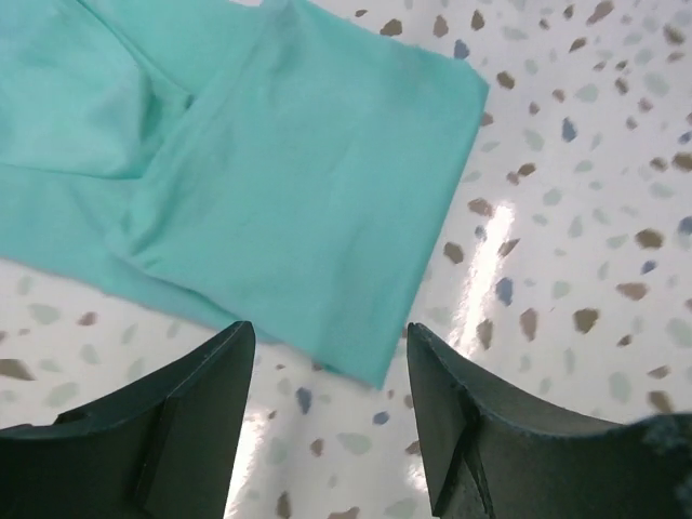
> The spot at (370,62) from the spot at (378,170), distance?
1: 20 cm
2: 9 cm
2
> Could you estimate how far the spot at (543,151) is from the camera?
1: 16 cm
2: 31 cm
2
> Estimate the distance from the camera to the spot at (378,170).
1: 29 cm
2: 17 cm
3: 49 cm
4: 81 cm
1
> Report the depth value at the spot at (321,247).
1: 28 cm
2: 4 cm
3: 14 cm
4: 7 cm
1
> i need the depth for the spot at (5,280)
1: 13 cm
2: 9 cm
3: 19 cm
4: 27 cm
4
